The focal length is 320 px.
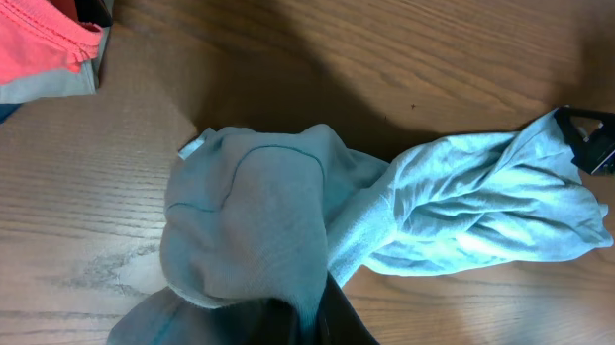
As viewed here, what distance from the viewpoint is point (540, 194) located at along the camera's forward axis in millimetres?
421

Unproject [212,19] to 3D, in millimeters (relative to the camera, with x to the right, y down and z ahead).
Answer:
(-85, -138, 287)

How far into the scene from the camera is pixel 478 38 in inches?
15.09

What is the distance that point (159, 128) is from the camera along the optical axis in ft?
0.945

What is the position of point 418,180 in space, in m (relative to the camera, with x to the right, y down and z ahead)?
(0.122, 0.009, 0.355)

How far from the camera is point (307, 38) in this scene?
317mm

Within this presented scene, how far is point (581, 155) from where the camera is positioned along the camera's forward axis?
380mm

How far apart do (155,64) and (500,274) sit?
1.689 feet

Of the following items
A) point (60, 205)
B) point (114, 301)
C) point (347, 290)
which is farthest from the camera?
point (347, 290)

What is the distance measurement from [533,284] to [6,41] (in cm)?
65.1

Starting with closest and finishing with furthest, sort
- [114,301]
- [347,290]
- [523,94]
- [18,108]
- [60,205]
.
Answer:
[18,108] < [60,205] < [114,301] < [347,290] < [523,94]

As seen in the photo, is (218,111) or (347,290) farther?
(347,290)

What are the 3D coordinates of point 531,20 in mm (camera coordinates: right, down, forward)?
(285, -195, 405)

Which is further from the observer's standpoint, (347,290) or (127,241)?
(347,290)

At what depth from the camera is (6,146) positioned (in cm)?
25.4

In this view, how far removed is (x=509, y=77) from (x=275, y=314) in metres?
0.460

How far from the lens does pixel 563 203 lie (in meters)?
0.435

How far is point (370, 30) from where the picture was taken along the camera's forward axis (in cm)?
33.7

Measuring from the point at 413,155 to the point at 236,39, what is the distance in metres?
0.217

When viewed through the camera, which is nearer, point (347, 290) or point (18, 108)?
point (18, 108)

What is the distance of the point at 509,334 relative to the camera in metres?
0.494

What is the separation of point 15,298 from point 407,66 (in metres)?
0.436
